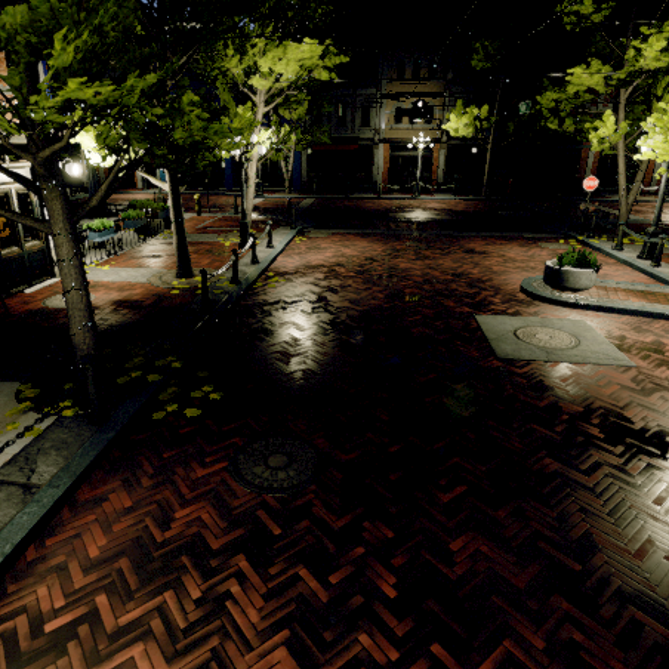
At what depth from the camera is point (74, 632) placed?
11.3 ft

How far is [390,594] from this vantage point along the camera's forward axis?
3876 millimetres

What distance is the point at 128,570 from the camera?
3923mm

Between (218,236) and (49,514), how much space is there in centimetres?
1337

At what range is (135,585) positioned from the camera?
150 inches

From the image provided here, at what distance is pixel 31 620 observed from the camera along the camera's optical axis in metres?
3.49

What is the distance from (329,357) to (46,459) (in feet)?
13.9

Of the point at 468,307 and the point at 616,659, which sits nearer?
the point at 616,659

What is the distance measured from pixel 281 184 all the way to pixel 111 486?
30.7 m

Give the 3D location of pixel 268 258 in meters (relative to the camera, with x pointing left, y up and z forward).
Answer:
(1.94, 2.25, 13.44)

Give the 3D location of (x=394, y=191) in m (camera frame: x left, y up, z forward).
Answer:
(-3.95, 9.77, 31.78)

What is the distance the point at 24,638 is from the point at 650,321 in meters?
10.7

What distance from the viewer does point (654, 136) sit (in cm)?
1114

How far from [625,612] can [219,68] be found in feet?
44.1

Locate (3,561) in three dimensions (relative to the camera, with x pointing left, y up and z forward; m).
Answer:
(2.68, -1.82, 3.77)

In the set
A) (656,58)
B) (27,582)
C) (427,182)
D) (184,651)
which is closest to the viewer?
(184,651)

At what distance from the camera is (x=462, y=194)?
3009cm

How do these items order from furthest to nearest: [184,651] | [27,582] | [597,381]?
[597,381] > [27,582] > [184,651]

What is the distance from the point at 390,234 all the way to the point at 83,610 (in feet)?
52.4

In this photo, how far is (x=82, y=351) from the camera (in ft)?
20.3

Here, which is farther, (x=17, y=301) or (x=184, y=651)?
(x=17, y=301)

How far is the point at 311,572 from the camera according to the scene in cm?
402
